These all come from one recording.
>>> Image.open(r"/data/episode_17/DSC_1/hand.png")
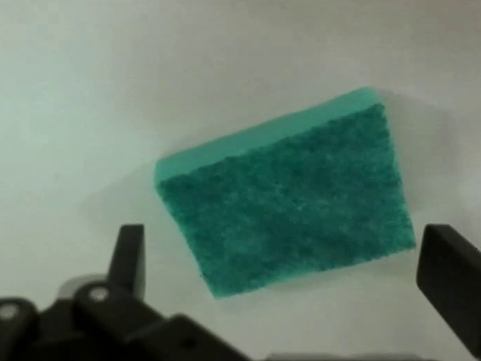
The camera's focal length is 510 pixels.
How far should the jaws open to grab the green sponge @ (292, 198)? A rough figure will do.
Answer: 8 cm.
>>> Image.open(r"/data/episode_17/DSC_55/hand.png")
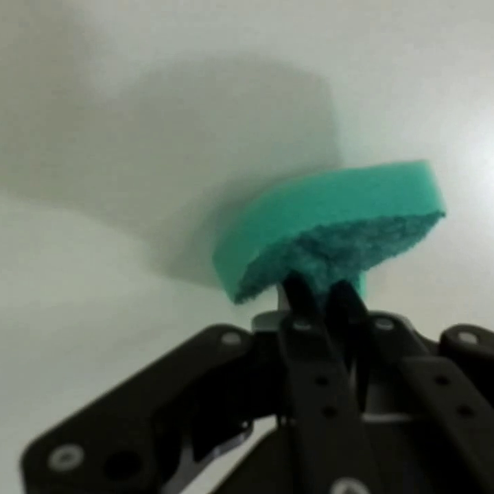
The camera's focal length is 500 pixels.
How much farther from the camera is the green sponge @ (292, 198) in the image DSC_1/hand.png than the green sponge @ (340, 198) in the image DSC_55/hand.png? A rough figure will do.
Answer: 5 cm.
